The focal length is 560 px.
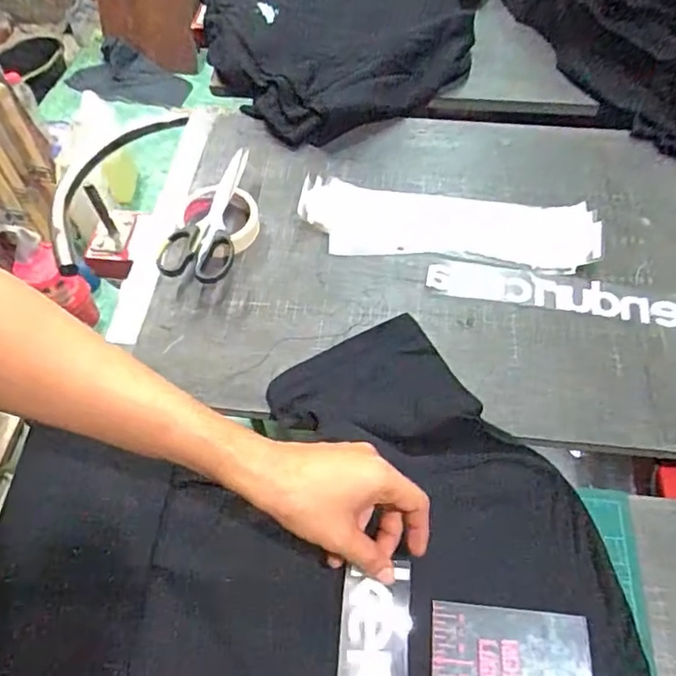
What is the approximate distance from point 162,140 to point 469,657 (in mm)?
1970

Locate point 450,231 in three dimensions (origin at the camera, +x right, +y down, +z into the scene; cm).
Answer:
(12.9, -12.2, 64.6)

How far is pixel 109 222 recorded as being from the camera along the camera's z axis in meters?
0.671

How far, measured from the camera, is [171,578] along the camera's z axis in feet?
1.478

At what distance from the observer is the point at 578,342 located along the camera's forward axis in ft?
1.893

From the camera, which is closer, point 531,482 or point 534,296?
point 531,482

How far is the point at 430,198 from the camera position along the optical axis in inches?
26.64

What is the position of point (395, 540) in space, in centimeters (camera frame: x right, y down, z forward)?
(4.4, 15.5, 43.3)

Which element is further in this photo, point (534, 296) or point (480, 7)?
point (480, 7)

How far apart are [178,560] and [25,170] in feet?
4.511

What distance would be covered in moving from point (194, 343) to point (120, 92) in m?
2.176

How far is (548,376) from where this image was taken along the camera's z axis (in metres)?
0.555

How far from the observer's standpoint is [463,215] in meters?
0.659

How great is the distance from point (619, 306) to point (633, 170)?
0.214m

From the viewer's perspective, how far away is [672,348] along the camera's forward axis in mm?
573

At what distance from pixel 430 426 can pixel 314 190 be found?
0.316 m

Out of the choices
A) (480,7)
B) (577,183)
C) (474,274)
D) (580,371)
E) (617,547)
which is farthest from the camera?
(480,7)

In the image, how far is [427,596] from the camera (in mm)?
437

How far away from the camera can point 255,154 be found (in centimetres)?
74.2

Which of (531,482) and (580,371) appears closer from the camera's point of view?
(531,482)

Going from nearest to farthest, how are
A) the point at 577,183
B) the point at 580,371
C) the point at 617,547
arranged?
the point at 617,547 → the point at 580,371 → the point at 577,183

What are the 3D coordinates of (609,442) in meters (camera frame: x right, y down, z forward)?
(0.248, 0.096, 0.515)

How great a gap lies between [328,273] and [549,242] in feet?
0.809
